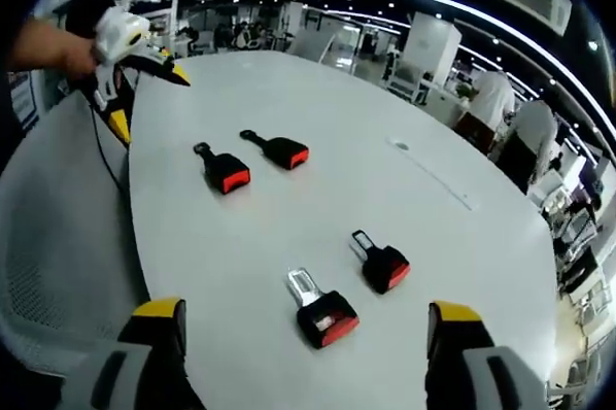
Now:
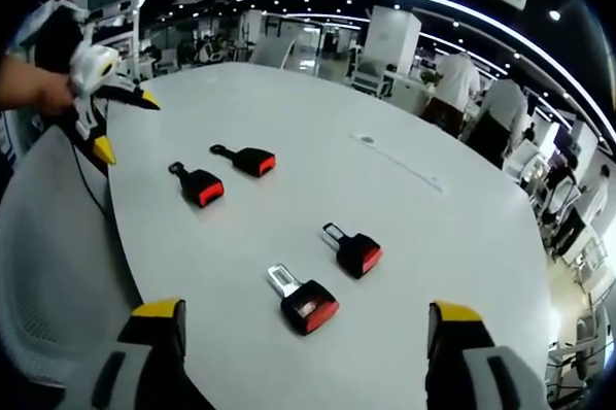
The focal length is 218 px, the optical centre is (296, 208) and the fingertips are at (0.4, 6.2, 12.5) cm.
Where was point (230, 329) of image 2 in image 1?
[240, 333]
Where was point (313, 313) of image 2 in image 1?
[331, 328]
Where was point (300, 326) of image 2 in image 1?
[315, 339]
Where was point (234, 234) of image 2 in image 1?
[256, 228]
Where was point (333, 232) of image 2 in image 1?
[362, 240]
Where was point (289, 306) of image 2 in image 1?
[307, 317]
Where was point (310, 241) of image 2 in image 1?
[337, 247]
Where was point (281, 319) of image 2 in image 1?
[296, 330]
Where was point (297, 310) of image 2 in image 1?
[315, 322]
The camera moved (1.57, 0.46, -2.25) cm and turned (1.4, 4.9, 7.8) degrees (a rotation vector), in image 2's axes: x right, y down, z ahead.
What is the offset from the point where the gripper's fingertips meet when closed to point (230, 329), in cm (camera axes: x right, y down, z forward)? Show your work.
In image 1: (240, 333)
Lens distortion: significant, but it mostly cancels in the depth
Without the rotation = (240, 333) rotated by (-1.4, -4.9, -7.8) degrees = (237, 351)
Parallax in y = 351 − 329 = 22 px
Pixels from centre = 351 − 208 = 143 px
Depth = (focal length × move down − pixels from centre × move ahead) / parallax = (218 × 0.46 − 143 × (-2.25)) / 22 = (100.28 − (-321.75)) / 22 = 422.03 / 22 = 19.2 cm
Right of the camera ≈ -6.8 cm
Down from the camera ≈ 12.3 cm
Offset = (right, down, depth) − fingertips = (-6.8, 12.3, 19.2) − (0.4, 6.2, 12.5) = (-7.2, 6.1, 6.7) cm
Between the fingers? no
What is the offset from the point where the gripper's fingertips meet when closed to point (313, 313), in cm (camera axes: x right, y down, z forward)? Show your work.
In image 1: (331, 328)
Lens distortion: too large to triangulate
Depth ≈ 19.6 cm
Right of the camera ≈ 1.7 cm
Down from the camera ≈ 10.3 cm
Offset = (right, down, depth) − fingertips = (1.7, 10.3, 19.6) − (0.4, 6.2, 12.5) = (1.3, 4.1, 7.1) cm
Between the fingers? no
